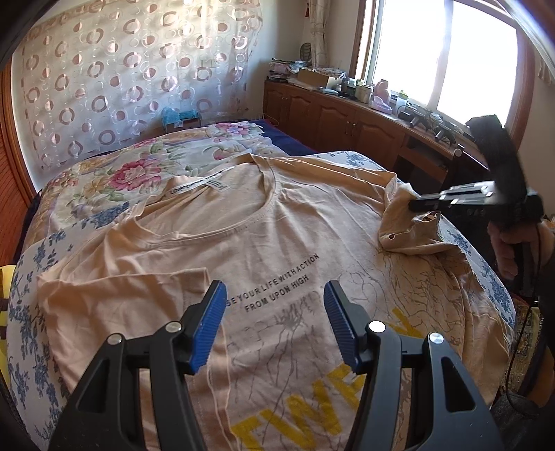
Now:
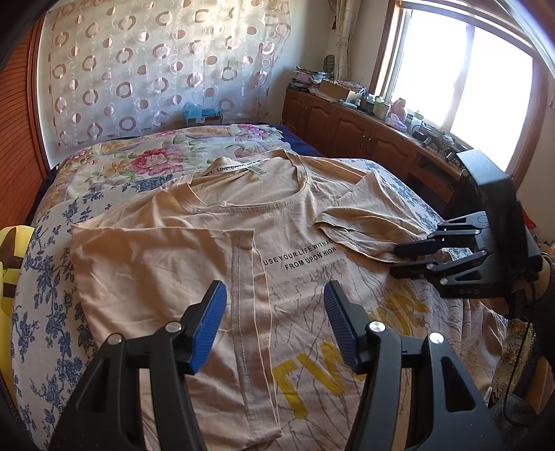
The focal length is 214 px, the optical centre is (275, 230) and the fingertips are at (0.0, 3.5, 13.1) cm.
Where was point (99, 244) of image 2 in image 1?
[59, 297]
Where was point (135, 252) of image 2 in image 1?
[90, 304]
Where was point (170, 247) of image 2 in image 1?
[120, 297]
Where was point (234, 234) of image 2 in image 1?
[183, 277]
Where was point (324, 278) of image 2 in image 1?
[292, 318]
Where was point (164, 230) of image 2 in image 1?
[112, 279]
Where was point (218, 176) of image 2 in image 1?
[172, 199]
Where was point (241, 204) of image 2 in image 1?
[195, 233]
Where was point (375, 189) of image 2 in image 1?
[357, 188]
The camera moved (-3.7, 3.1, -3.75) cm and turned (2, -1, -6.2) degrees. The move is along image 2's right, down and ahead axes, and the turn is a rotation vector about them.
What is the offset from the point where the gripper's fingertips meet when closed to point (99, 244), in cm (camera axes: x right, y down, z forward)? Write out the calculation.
Same point in image 1: (59, 297)
Lens distortion: too large to triangulate
Depth ≈ 14.7 cm
Right of the camera ≈ -16.3 cm
Down from the camera ≈ 1.3 cm
From the fingertips = (right, down, depth) - fingertips = (-16.3, 1.3, 14.7) - (0.0, 3.5, 13.1) = (-16.3, -2.2, 1.6) cm
If I closed now, would that point be between the fingertips? no
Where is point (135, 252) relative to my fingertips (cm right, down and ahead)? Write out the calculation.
Same point in image 1: (90, 304)
Lens distortion: too large to triangulate
Depth ≈ 15.8 cm
Right of the camera ≈ -12.3 cm
Down from the camera ≈ 1.9 cm
From the fingertips = (right, down, depth) - fingertips = (-12.3, 1.9, 15.8) - (0.0, 3.5, 13.1) = (-12.3, -1.6, 2.7) cm
If I closed now, would that point be between the fingertips? no
